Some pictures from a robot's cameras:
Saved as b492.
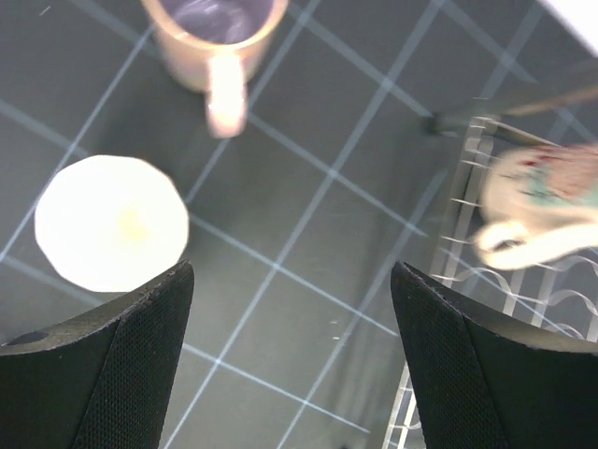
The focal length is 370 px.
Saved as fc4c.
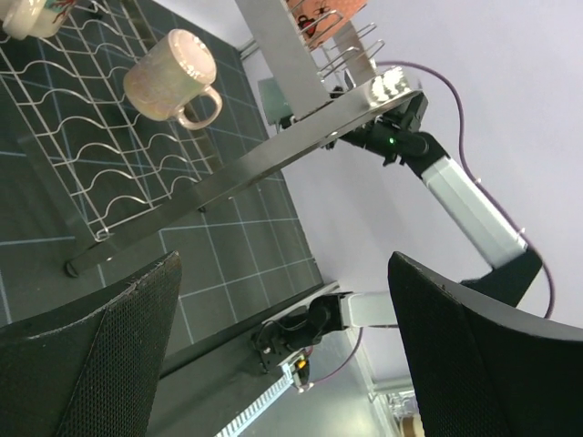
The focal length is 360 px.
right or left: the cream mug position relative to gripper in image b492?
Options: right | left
right
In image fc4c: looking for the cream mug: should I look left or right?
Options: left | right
left
